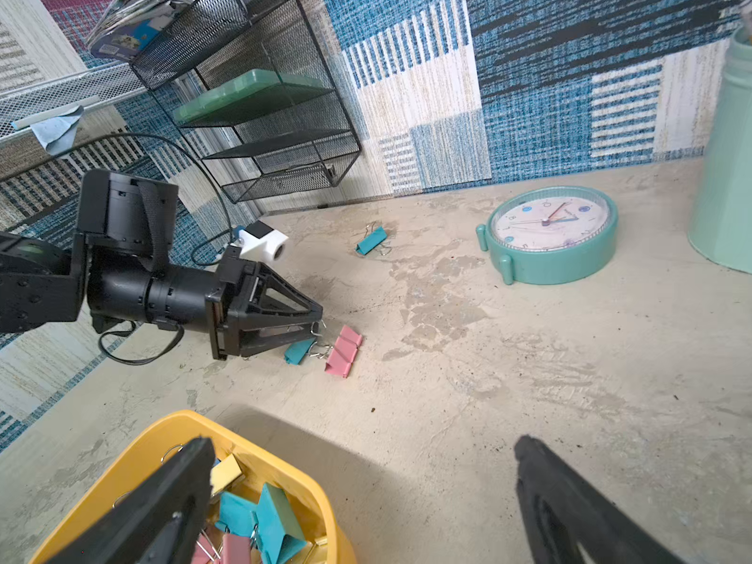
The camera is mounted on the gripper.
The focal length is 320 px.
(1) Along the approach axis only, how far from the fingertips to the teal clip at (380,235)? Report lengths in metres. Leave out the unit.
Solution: 0.436
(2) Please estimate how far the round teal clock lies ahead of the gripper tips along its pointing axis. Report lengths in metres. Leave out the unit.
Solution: 0.260
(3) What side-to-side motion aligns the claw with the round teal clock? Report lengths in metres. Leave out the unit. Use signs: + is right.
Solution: 0.192
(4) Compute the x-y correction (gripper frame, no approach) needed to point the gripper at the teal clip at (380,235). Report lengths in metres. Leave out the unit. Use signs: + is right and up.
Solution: (0.023, -0.089)
